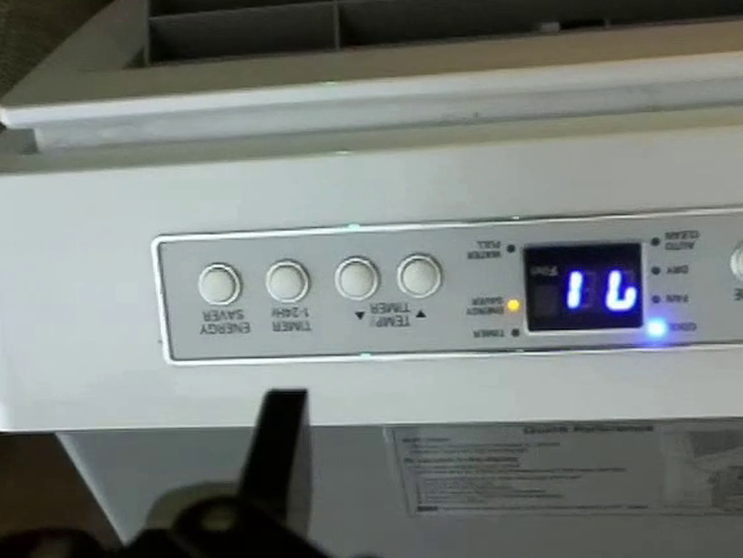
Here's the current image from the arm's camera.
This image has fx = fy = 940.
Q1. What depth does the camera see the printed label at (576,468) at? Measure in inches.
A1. I'd say 15.1 inches.

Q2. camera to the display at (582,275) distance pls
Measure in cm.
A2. I'd estimate 32.9 centimetres.

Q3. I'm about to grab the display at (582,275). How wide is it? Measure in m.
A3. About 0.039 metres across.

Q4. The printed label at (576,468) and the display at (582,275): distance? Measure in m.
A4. ~0.095 metres

